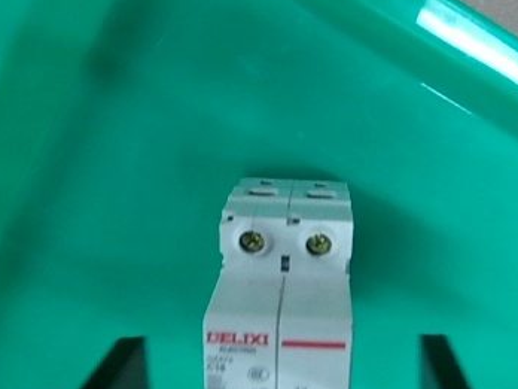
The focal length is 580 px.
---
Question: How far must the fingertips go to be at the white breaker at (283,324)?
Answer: 0.037 m

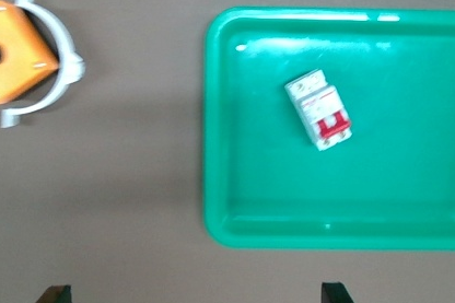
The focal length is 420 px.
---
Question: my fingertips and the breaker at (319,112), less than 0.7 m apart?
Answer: yes

